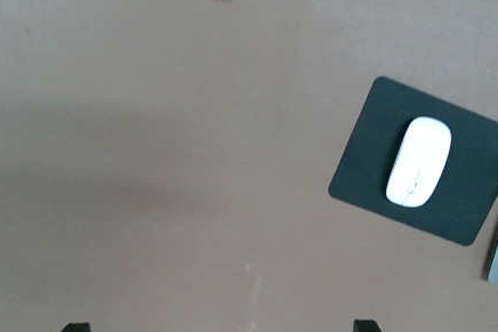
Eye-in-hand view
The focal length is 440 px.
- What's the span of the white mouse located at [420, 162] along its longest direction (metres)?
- 0.113 m.
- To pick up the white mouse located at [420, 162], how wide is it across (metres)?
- 0.058 m.
